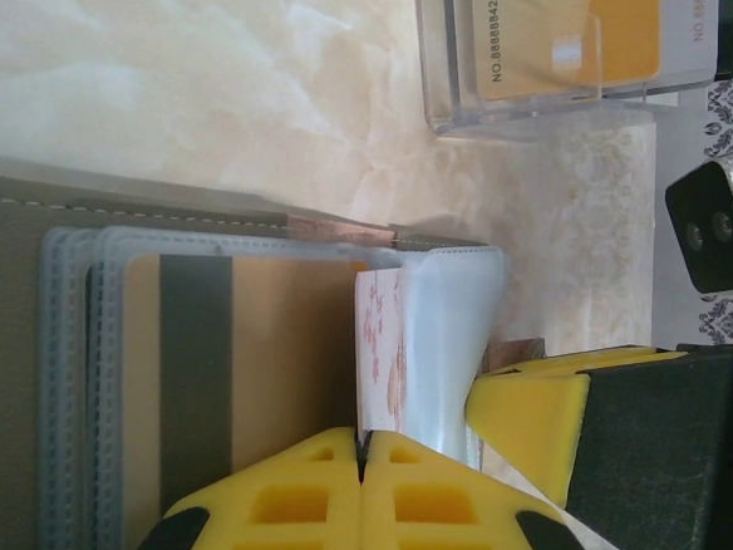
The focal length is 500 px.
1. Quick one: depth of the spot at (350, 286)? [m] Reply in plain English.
Its depth is about 0.116 m.
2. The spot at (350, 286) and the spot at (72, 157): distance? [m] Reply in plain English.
Roughly 0.062 m.
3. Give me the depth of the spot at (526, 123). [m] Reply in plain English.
That's 0.219 m.
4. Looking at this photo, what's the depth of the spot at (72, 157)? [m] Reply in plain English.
It's about 0.073 m away.
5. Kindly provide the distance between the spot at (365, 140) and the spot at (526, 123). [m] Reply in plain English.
The distance is about 0.118 m.
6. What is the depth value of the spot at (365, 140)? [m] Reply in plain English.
Approximately 0.130 m.
